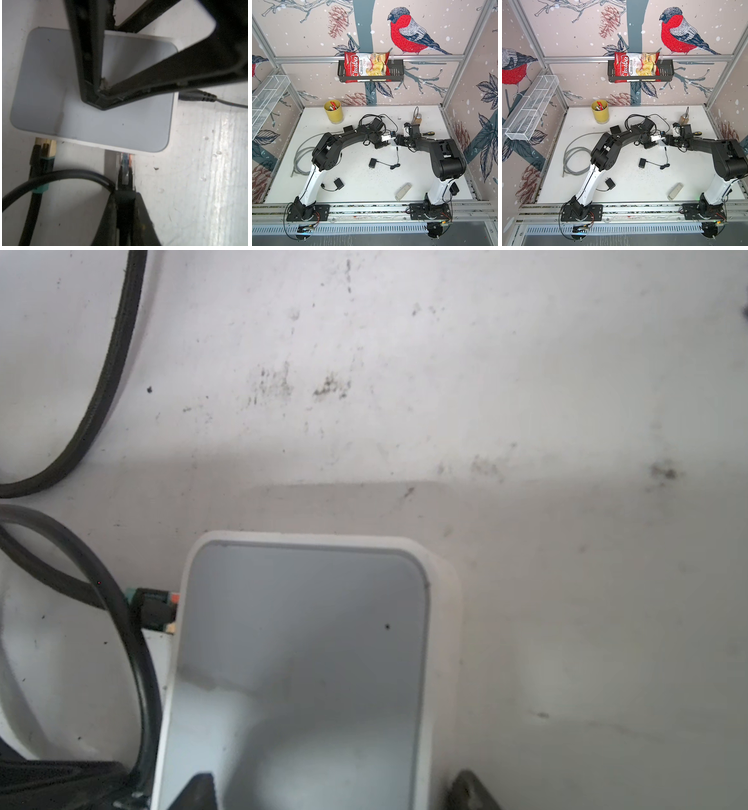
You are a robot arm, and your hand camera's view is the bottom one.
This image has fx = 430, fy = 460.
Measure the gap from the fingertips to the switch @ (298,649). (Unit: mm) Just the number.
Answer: 30
